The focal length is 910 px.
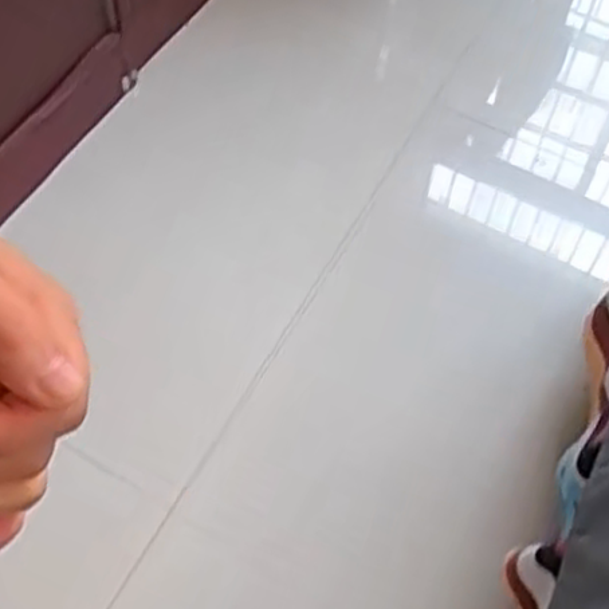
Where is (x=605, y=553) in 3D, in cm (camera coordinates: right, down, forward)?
(25.7, 20.8, 82.5)

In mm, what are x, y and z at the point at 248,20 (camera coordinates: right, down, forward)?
(-111, -563, 1746)

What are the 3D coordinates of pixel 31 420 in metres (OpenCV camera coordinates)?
(-0.083, 0.034, 0.283)

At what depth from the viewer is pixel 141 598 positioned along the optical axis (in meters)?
1.31

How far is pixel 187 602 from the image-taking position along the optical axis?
1327mm

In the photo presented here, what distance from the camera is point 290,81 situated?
76.96 inches

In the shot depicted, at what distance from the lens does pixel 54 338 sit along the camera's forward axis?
0.927ft

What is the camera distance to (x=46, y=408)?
0.923ft

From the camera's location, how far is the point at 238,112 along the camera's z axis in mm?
1802

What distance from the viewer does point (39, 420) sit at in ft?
0.93

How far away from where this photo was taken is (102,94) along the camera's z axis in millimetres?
1439

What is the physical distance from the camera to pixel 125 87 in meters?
1.51
